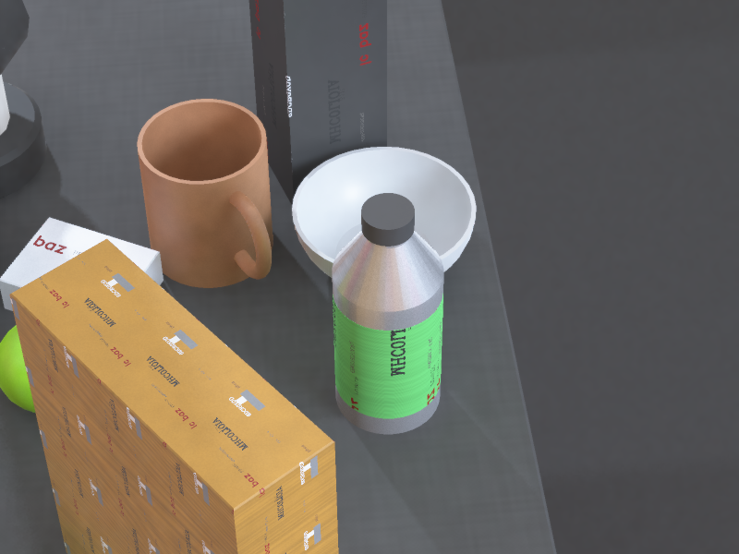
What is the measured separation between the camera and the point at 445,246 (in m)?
1.180

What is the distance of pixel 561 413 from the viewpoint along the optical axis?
6.272ft

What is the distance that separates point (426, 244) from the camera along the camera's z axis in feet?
3.353

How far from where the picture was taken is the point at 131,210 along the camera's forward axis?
1.223m

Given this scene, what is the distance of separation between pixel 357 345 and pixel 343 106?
0.683 feet

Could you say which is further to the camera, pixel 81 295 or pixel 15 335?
pixel 15 335

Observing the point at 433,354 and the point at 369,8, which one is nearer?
the point at 433,354

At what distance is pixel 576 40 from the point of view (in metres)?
2.360

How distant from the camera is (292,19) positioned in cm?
110.8

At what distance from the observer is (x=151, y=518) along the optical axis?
870 millimetres

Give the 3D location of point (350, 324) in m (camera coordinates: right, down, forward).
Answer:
(-0.011, 0.027, 1.025)

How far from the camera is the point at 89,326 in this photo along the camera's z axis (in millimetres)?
852

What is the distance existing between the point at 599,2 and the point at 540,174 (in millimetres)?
360

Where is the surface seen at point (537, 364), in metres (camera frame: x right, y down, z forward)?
(0.185, 0.096, 1.961)

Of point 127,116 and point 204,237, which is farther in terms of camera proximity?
point 127,116

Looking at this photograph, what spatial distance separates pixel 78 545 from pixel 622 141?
4.435 ft

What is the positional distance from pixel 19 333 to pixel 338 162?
1.173 feet
